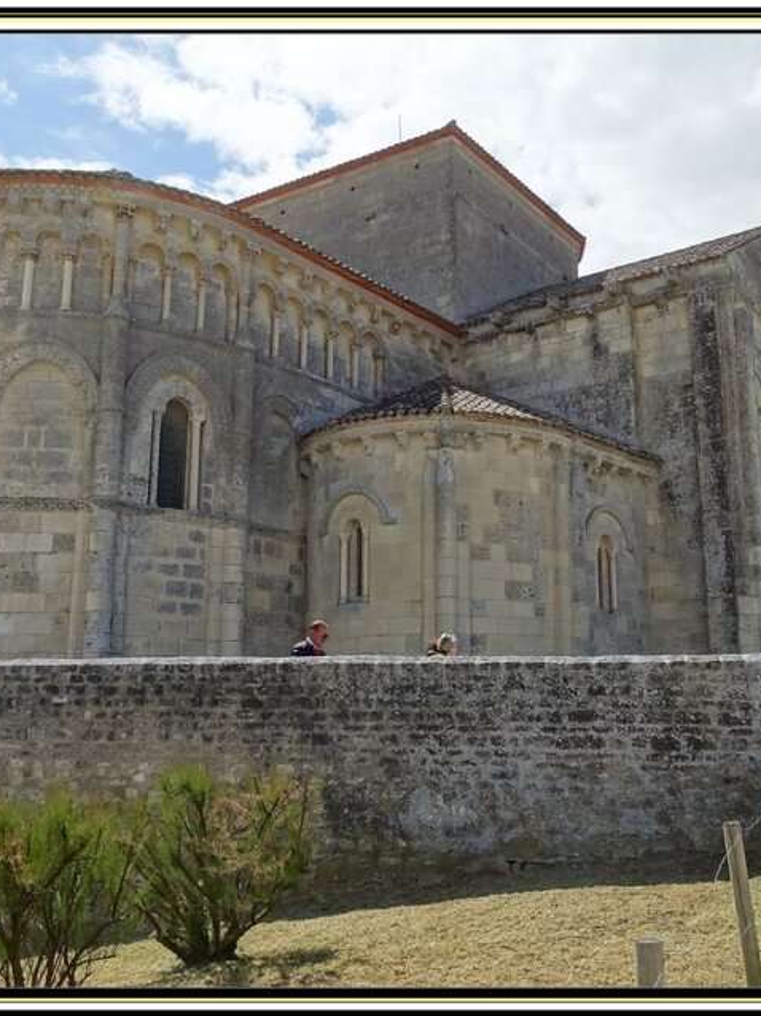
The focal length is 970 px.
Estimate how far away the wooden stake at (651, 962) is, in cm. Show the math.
Edges: (650, 937), (650, 988)
Real span: about 24.6 cm
Span in the image = 988 - 937 = 51 px
Distance from the camera = focal length * real span / span in the image = 970 * 24.6 / 51 = 467.9 cm
